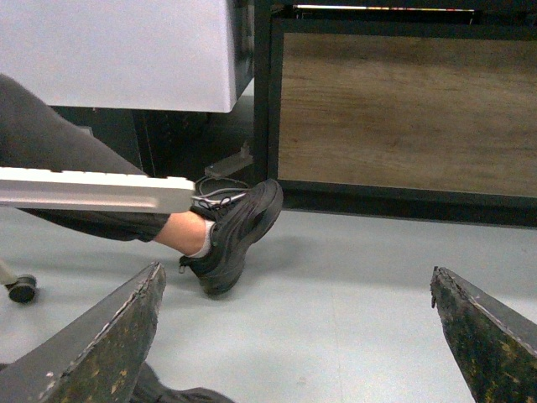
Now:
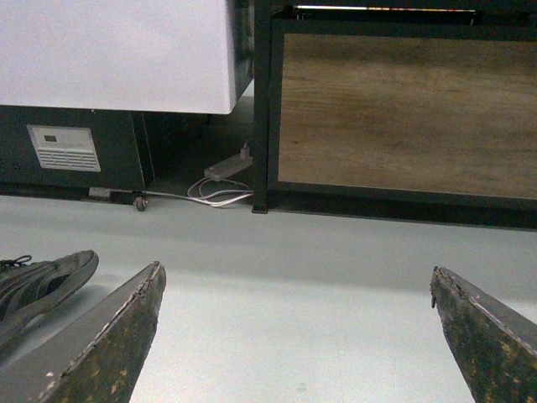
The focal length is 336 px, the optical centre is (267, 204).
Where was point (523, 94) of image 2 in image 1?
[521, 93]
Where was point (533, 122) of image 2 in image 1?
[530, 121]
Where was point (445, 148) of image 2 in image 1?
[444, 146]
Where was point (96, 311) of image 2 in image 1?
on the gripper
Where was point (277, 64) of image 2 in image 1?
[277, 63]
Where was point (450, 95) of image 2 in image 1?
[448, 93]
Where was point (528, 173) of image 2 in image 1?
[525, 171]
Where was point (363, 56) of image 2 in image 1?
[362, 55]
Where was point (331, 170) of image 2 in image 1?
[331, 169]
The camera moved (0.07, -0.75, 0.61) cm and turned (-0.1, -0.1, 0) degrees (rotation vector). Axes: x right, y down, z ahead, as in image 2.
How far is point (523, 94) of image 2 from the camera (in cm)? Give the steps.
Match in image 1: (521, 93)
Lens distortion: small
Without the rotation = (521, 93) rotated by (0.1, 0.1, 0) degrees = (522, 92)
Parallax in y = 92 − 94 = -2 px, too small to triangulate
Depth by eye ≈ 80.2 cm
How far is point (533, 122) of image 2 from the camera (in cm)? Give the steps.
Match in image 1: (530, 121)
Lens distortion: small
Without the rotation = (530, 121) rotated by (0.1, 0.1, 0) degrees = (531, 120)
Parallax in x = 531 − 533 = -2 px, too small to triangulate
Depth by eye ≈ 83.0 cm
